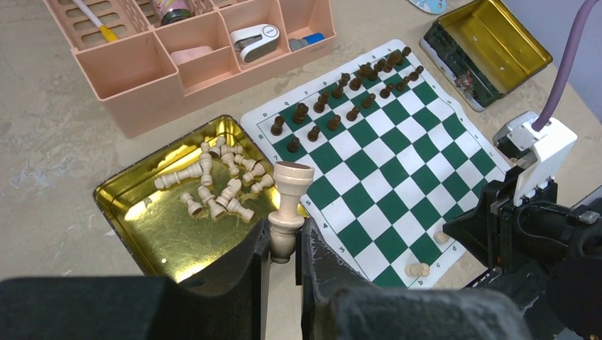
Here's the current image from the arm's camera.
Relative to the camera, the spot at pixel column 116, row 86 sits at a depth of 14.4 inches.
Out of the spot at pixel column 49, row 299 and the spot at pixel column 315, row 128, closest to the camera is the spot at pixel column 49, row 299.
The range from the camera to the spot at pixel column 195, row 108 is 16.0 inches.
The range from the camera to the spot at pixel column 344, row 239 is 15.6 inches.
Between the spot at pixel column 453, row 193 and the spot at pixel column 535, row 109, the one lying at greater depth is the spot at pixel column 535, row 109.
Taking depth into account, the spot at pixel column 49, row 299 and the spot at pixel column 453, row 193 are 19.4 inches apart.
In the real scene, the spot at pixel column 315, row 128 and the spot at pixel column 195, row 108 are separated by 6.4 inches, point to point.
